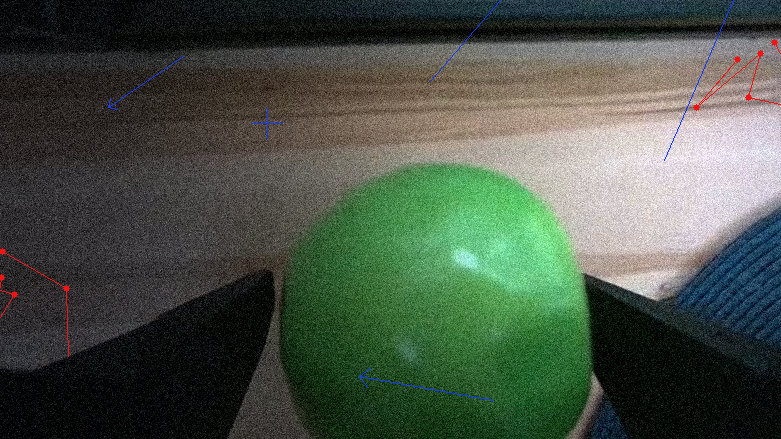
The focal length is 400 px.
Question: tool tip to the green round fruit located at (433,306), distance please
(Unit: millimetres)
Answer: About 35 millimeters

